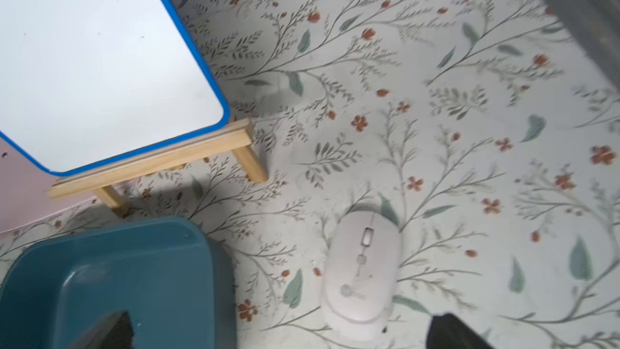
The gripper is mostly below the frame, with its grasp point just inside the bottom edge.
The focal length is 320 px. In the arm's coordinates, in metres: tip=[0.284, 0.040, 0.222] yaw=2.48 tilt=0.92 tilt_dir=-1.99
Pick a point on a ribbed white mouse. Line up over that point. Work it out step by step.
Ribbed white mouse: pixel (364, 253)
Spot straight below the gripper: (353, 312)
Gap right in the picture ≈ 0.012 m
Gap up in the picture ≈ 0.043 m
Picture right, in the arm's axes = (cos(yaw), sin(yaw)) = (cos(2.48), sin(2.48)) = (-0.789, 0.614)
Picture up, in the arm's axes = (-sin(yaw), cos(yaw)) = (-0.614, -0.789)
Move = gap right × picture right + gap up × picture up = 0.012 × (-0.789, 0.614) + 0.043 × (-0.614, -0.789) = (-0.036, -0.027) m
New position = tip + move = (0.284, 0.040) + (-0.036, -0.027) = (0.248, 0.013) m
Distance to move = √((-0.036)² + (-0.027)²) = 0.045 m
Lined up already (within 0.02 m)? 0.045 ≥ 0.02, so no
